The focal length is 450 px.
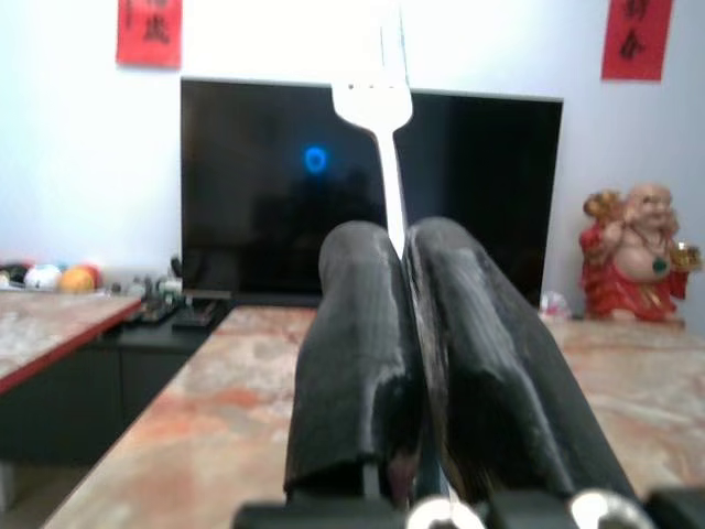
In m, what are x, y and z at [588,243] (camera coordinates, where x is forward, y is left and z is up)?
(1.247, -0.685, 0.056)

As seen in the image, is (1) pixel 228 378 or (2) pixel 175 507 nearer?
(2) pixel 175 507

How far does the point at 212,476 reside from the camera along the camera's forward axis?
377mm

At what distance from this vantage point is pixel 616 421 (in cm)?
49.1

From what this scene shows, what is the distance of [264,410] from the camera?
0.488 metres

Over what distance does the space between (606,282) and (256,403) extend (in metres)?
1.138

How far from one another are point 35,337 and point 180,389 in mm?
302

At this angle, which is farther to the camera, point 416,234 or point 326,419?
point 416,234

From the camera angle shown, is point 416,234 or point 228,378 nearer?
point 416,234

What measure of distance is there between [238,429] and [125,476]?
0.110 metres

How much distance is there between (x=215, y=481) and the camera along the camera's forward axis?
37.2 cm

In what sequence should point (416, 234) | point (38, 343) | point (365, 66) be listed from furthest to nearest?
point (38, 343) > point (365, 66) > point (416, 234)

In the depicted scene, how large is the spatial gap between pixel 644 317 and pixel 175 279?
1398 millimetres

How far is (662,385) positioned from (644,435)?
0.176 meters

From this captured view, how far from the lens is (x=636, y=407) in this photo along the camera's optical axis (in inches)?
20.81

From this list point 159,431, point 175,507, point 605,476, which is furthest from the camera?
point 159,431

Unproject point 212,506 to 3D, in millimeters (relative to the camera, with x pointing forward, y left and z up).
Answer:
(343, 109, -191)

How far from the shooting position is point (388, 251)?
0.274ft

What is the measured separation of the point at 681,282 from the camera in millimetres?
1264

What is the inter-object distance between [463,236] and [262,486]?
355 millimetres

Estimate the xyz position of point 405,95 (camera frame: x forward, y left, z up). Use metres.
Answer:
(0.127, -0.016, 0.049)

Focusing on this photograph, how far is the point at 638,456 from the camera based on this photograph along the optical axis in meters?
0.425

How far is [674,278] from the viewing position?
125.9cm
